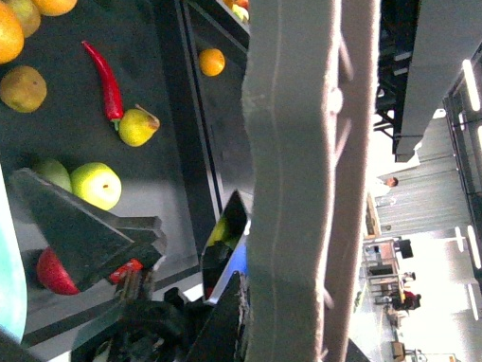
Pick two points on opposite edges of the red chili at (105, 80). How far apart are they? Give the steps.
Real size ≈ 13.7 cm
Edge pixels: (95, 49), (118, 121)
Apparent size = √((118 - 95)² + (121 - 49)²) = 76 px
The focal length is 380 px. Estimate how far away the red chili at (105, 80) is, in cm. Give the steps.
Depth = focal length · real size / apparent size = 380 · 13.7 / 76 = 68.5 cm
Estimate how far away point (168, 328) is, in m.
0.176
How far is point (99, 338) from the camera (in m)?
0.175
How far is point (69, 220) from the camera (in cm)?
18.3
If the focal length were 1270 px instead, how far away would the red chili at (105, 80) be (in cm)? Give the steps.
Depth = focal length · real size / apparent size = 1270 · 13.7 / 76 = 228.9 cm
